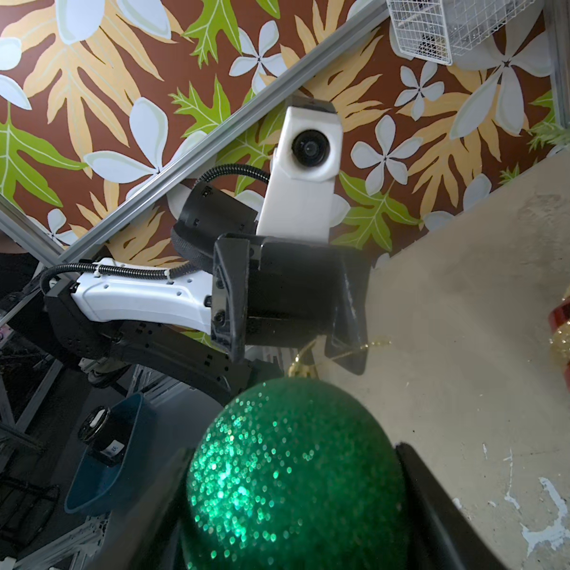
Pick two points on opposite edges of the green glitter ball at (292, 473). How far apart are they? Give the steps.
Actual span ≈ 5.0 cm
Opposite edges: (188, 473), (402, 473)
Span in the image = 402 - 188 = 214 px
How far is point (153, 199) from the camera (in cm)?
61.2
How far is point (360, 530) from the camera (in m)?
0.064
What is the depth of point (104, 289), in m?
0.368
